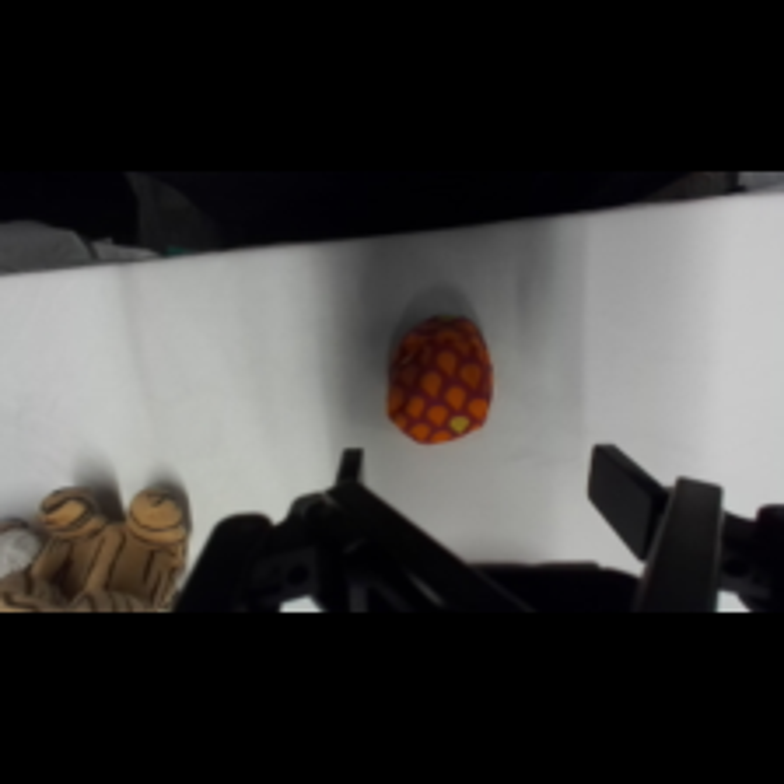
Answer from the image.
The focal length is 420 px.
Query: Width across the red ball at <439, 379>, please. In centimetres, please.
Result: My estimate is 5 cm.
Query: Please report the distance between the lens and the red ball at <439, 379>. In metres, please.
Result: Roughly 0.21 m from the viewpoint.
